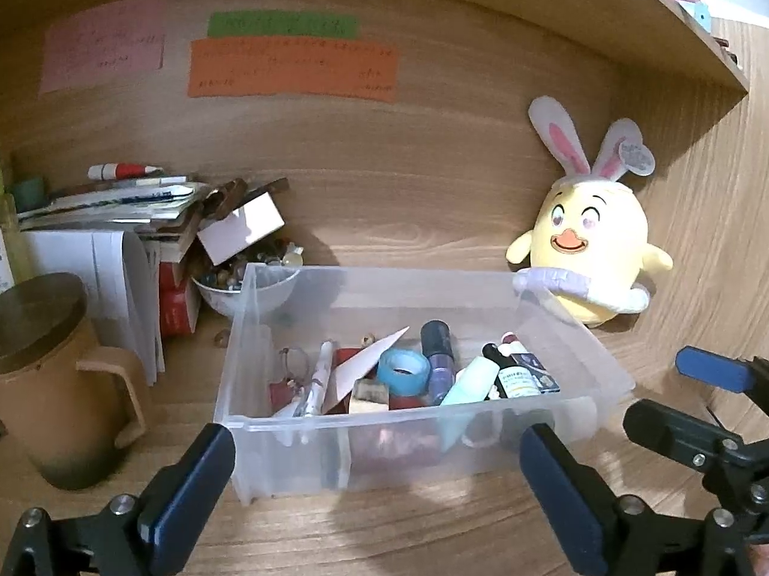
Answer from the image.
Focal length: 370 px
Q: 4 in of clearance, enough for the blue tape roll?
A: Yep.
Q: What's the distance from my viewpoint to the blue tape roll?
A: 11.5 in.
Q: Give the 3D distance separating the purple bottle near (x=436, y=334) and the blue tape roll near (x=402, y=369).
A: 1.8 in.
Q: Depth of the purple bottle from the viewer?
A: 12.3 in.
